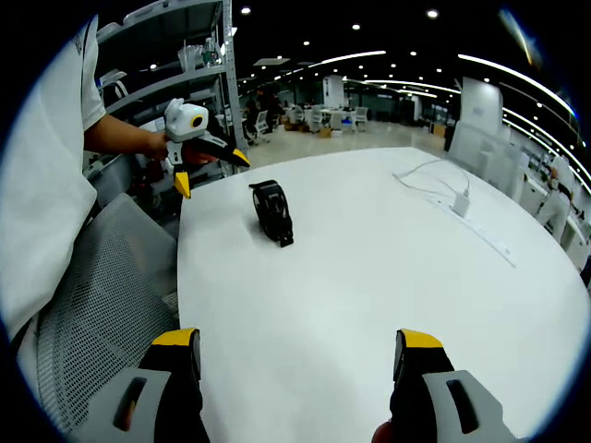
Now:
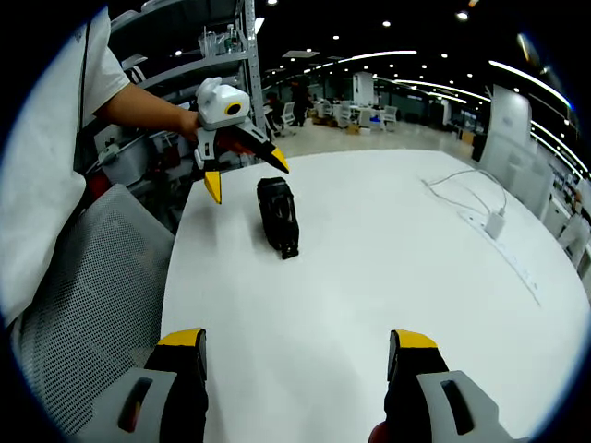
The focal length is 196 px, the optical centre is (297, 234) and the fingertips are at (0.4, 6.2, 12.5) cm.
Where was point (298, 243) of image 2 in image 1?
[293, 233]
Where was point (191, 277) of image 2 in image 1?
[198, 275]
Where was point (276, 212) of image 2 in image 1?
[273, 208]
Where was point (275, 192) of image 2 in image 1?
[271, 191]
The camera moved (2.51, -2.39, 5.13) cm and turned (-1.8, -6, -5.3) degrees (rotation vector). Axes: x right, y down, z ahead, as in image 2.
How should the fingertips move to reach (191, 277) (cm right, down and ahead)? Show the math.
Match in image 1: (198, 275)
Lens distortion: too large to triangulate
Depth by eye ≈ 24.5 cm
Right of the camera ≈ -15.1 cm
Down from the camera ≈ 6.2 cm
Offset = (right, down, depth) − fingertips = (-15.1, 6.2, 24.5) − (0.4, 6.2, 12.5) = (-15.5, 0.0, 12.0) cm
Between the fingers? no
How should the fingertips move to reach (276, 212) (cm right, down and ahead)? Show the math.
Match in image 1: (273, 208)
Lens distortion: small
Corrected for the turn = (273, 208) rotated by (1.8, 6, 5.3) degrees = (296, 201)
Disparity in x = 296 − 276 = 20 px
Pixels from centre = 296 − 297 = -1 px
Depth = (focal length × move right − pixels from centre × move ahead) / disparity = (196 × 2.51 − (-1) × 5.13) / 20 = (491.96 − (-5.13)) / 20 = 497.09 / 20 = 24.9 cm
Right of the camera = (x − centre x) × depth / focal length = (276 − 297) × 24.9 / 196 = -2.7 cm
Down from the camera = (y − centre y) × depth / focal length = (212 − 234) × 24.9 / 196 = -2.8 cm
Offset = (right, down, depth) − fingertips = (-2.7, -2.8, 24.9) − (0.4, 6.2, 12.5) = (-3.1, -9.0, 12.4) cm
Between the fingers? no
